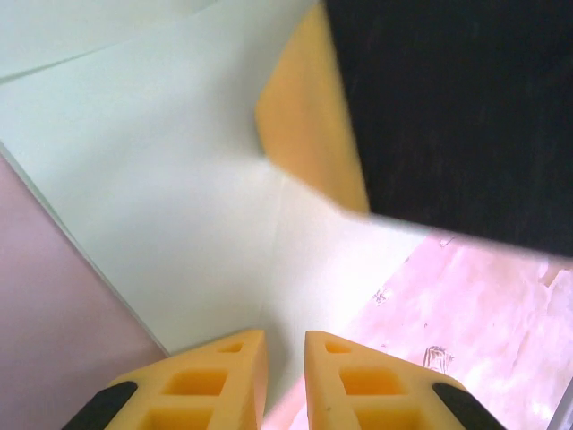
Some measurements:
the paper at pixel (132, 136) in-plane end effector correction (m; use signs: + is left and up)	0.033, 0.054
